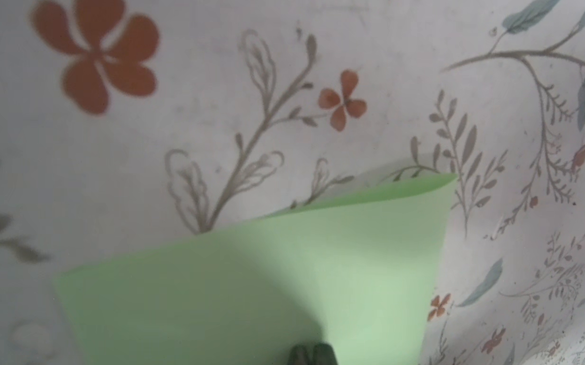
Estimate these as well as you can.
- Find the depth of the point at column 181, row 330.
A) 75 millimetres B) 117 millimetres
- A) 75 millimetres
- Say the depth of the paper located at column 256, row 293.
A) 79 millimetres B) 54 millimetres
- A) 79 millimetres
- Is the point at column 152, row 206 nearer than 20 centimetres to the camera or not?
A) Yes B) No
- A) Yes
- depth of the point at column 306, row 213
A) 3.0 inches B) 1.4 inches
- A) 3.0 inches
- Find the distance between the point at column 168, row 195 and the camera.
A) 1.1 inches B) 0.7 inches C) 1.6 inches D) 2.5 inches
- D) 2.5 inches
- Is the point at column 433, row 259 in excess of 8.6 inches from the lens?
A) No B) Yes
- A) No
